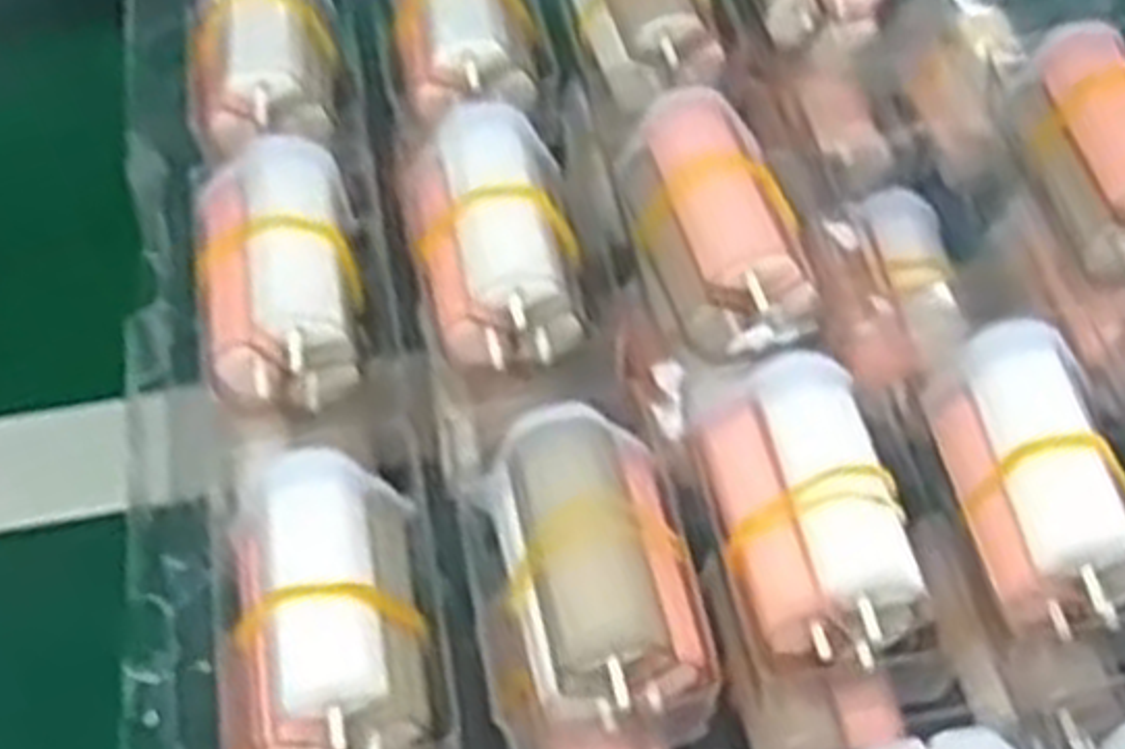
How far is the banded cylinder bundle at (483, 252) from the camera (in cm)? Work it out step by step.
Edge pixels: (456, 103), (526, 370)
Actual size ≈ 6.6 cm
Apparent size = √((526 - 456)² + (370 - 103)²) = 276 px
Focal length ≈ 1570 px
Depth = focal length · actual size / apparent size = 1570 · 6.6 / 276 = 37.5 cm
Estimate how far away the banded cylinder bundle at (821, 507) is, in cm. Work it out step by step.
Edge pixels: (771, 357), (865, 666)
Actual size ≈ 6.7 cm
Apparent size = √((865 - 771)² + (666 - 357)²) = 323 px
Depth = focal length · actual size / apparent size = 1570 · 6.7 / 323 = 32.6 cm
